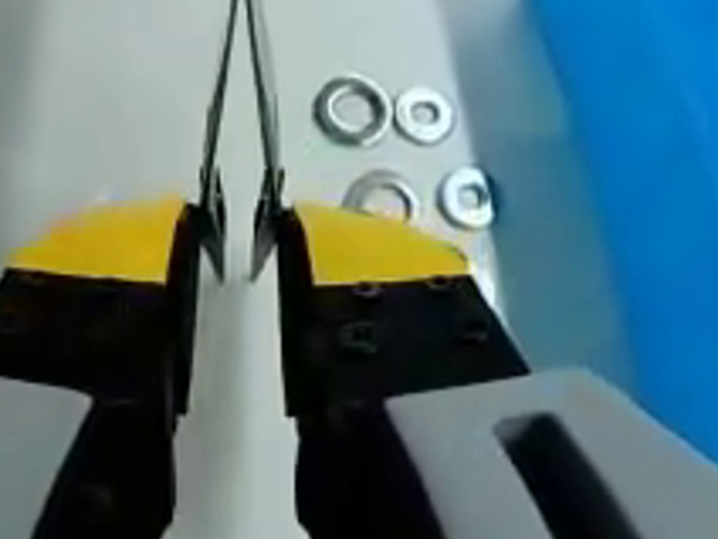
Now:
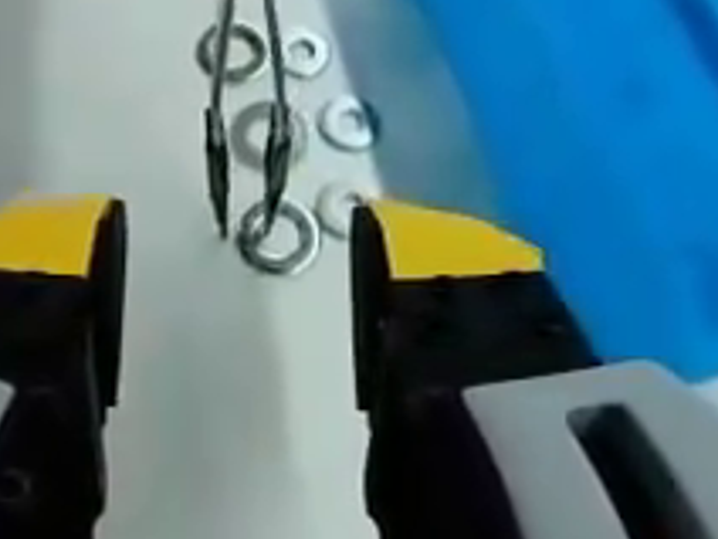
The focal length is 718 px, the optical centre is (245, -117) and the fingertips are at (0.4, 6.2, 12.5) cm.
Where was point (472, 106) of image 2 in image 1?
[597, 186]
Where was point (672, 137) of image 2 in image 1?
out of view
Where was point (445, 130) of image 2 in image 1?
[568, 211]
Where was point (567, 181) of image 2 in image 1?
[686, 273]
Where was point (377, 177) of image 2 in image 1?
[493, 259]
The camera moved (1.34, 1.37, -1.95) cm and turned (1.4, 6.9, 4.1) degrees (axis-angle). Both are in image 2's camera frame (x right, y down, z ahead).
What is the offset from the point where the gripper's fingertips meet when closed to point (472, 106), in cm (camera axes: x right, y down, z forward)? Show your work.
Same point in image 1: (597, 186)
Lens distortion: too large to triangulate
Depth by eye ≈ 17.6 cm
Right of the camera ≈ 6.0 cm
Down from the camera ≈ 5.9 cm
From the fingertips = (right, down, depth) − fingertips = (6.0, 5.9, 17.6) − (0.4, 6.2, 12.5) = (5.6, -0.3, 5.1) cm
If I closed now, would that point be between the fingertips? no
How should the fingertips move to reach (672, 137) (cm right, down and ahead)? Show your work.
Same point in image 1: out of view, so can't triangulate
Depth by eye ≈ 17.2 cm
Right of the camera ≈ 12.4 cm
Down from the camera ≈ 7.3 cm
From the fingertips = (right, down, depth) − fingertips = (12.4, 7.3, 17.2) − (0.4, 6.2, 12.5) = (12.0, 1.1, 4.7) cm
If I closed now, would that point be between the fingertips? no
